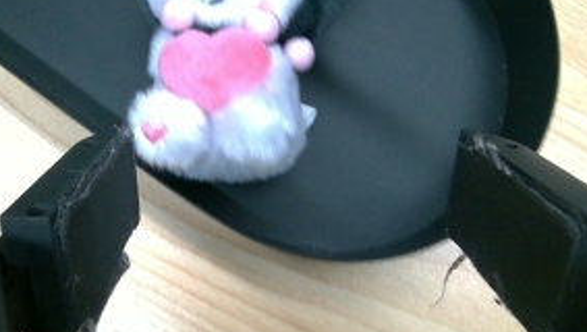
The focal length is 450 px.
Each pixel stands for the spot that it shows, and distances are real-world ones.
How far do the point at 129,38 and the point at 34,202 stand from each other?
0.404ft

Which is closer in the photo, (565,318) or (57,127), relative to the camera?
(565,318)

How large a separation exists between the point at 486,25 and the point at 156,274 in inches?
6.50

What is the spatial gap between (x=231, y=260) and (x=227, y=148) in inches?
2.29

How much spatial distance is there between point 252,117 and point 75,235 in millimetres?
63

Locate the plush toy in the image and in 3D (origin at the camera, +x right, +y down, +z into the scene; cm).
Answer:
[227,48], at (-1.9, -3.3, 12.5)

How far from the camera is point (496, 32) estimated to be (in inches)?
7.46

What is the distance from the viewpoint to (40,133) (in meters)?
0.17

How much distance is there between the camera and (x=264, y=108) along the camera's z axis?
0.12 m

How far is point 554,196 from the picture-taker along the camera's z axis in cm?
7.4

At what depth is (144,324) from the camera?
0.526 feet

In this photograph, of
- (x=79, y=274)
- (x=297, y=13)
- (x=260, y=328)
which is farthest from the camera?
(x=260, y=328)

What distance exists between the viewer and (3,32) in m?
0.17

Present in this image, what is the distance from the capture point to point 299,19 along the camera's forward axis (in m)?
0.14

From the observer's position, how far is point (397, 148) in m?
0.18

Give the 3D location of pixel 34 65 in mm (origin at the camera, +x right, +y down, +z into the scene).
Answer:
(-101, -39, 166)

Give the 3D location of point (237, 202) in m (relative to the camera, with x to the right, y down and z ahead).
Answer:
(-0.021, 0.013, 0.170)

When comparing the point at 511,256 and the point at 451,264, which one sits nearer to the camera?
the point at 511,256
